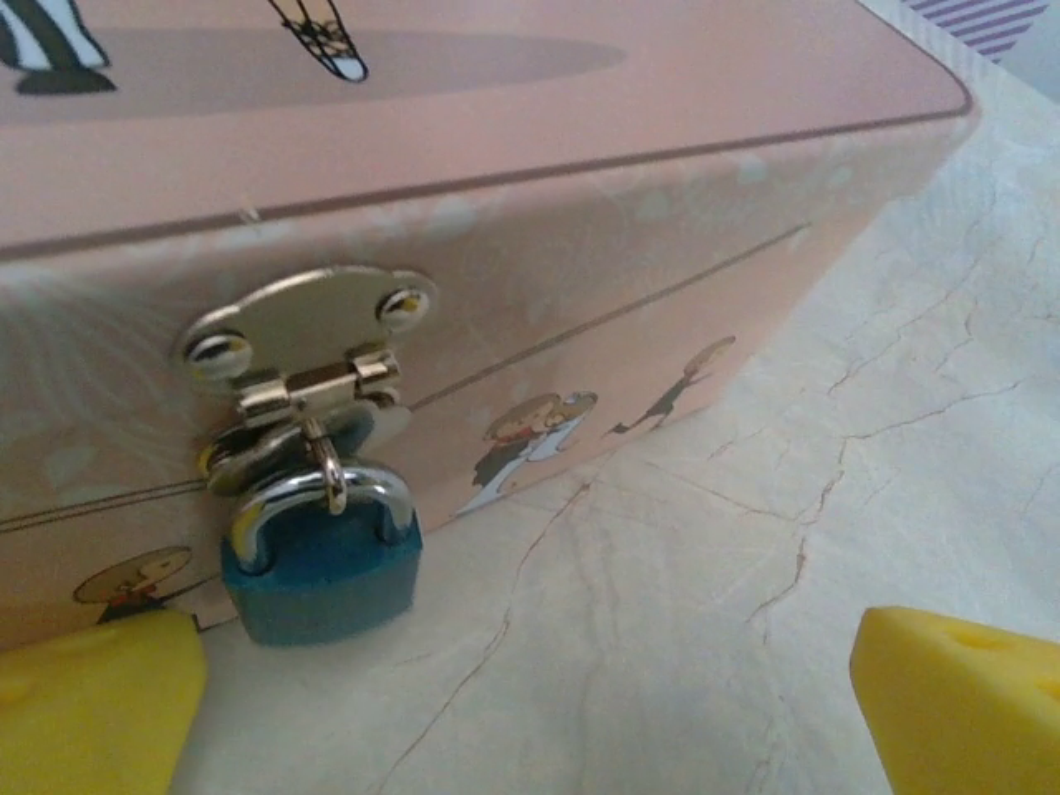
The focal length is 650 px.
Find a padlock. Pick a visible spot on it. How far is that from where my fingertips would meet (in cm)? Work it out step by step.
Where the fingertips would meet: pixel (526, 645), depth ≈ 9.3 cm
Padlock: pixel (310, 575), depth ≈ 8.3 cm
Ahead = object depth - fingertip depth = 8.3 - 9.3 = -1.0 cm
Right of the fingertips ≈ -2.8 cm
Down from the fingertips ≈ -1.3 cm
Straight-line distance = sqrt(ahead^2 + right^2 + down^2) = sqrt((-1.0)^2 + (-2.8)^2 + (-1.3)^2) = 3.2 cm
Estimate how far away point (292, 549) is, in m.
0.084
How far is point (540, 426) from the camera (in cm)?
11.3
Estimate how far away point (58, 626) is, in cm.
8.2
